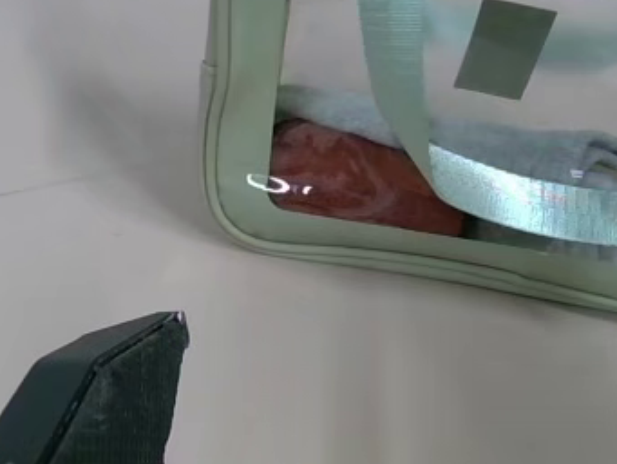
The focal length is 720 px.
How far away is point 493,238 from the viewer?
29.6cm

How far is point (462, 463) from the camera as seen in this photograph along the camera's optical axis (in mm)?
230

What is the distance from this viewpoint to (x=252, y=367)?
254 millimetres

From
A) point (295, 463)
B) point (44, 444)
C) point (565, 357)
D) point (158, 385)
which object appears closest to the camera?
point (44, 444)

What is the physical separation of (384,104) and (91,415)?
7.79 inches

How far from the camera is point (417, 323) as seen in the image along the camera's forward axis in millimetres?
284

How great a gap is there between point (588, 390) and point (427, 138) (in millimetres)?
116

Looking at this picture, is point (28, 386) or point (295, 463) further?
point (295, 463)

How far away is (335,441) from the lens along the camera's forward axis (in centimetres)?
23.1

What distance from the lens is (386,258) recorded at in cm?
30.5

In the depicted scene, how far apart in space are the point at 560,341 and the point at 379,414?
9.3 cm

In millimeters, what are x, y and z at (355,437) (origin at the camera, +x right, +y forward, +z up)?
(16, 234, -69)

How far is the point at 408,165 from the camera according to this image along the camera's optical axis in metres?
0.29

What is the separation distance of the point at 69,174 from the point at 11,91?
81 mm

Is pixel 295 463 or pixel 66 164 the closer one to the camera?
pixel 295 463

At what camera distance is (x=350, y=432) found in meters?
0.23

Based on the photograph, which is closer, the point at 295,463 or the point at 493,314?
the point at 295,463

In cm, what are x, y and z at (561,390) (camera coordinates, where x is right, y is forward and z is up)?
(9.8, 26.3, -6.1)

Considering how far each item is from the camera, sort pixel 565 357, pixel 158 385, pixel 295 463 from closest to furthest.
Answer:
pixel 158 385
pixel 295 463
pixel 565 357

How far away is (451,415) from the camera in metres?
0.25

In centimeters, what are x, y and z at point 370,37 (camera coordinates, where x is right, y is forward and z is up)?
(2.1, 24.5, 6.5)

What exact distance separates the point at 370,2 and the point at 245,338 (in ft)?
0.41

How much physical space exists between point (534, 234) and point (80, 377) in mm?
249
